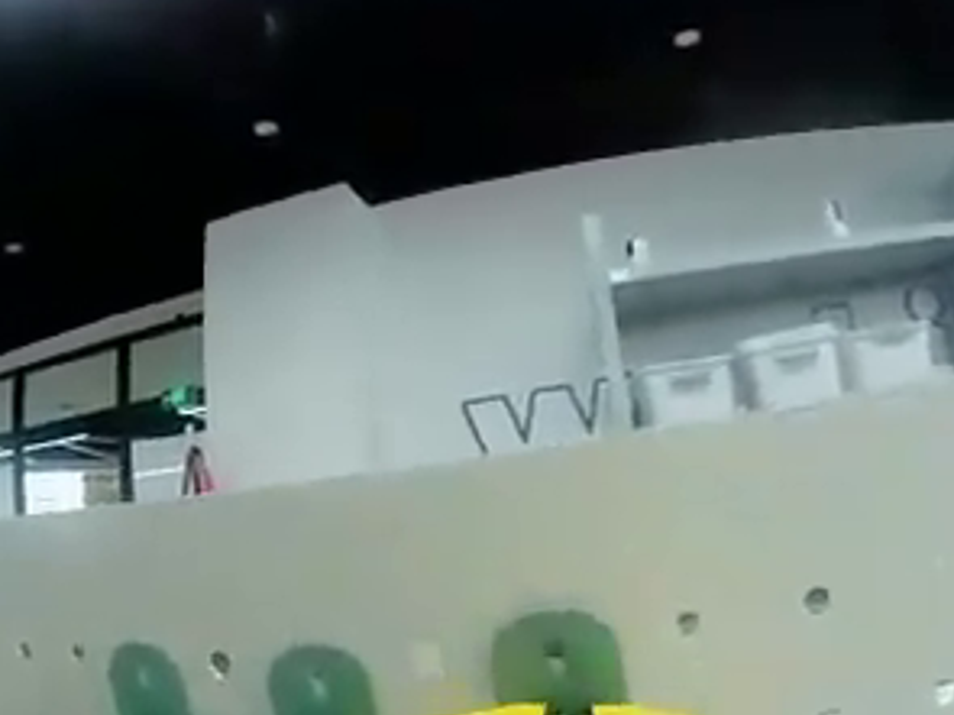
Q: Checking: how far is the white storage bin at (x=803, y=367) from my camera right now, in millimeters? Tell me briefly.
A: The distance between the lens and the white storage bin at (x=803, y=367) is 1959 millimeters.
